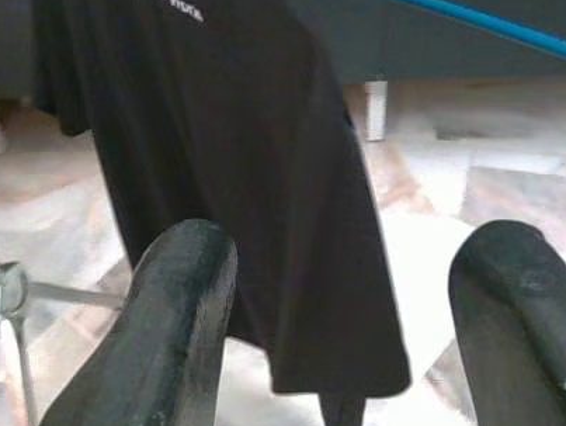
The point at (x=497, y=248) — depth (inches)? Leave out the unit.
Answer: 3.5
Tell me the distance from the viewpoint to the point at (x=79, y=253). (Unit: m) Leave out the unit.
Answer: 1.131
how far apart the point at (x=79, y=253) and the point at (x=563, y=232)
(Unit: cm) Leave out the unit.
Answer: 95.3
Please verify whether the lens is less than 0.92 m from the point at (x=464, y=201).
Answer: No
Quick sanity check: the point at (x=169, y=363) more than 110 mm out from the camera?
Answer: No
